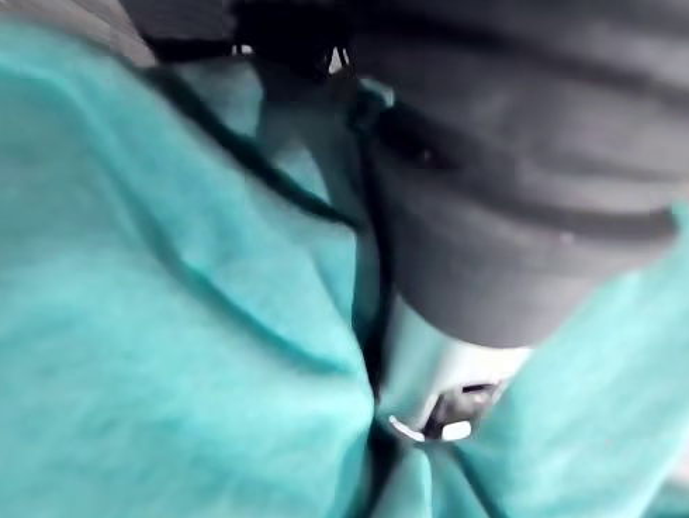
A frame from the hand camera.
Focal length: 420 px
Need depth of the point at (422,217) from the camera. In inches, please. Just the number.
2.5
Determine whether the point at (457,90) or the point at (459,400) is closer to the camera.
point at (457,90)
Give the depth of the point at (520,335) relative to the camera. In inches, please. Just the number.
2.9
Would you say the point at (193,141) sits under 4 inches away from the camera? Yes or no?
yes
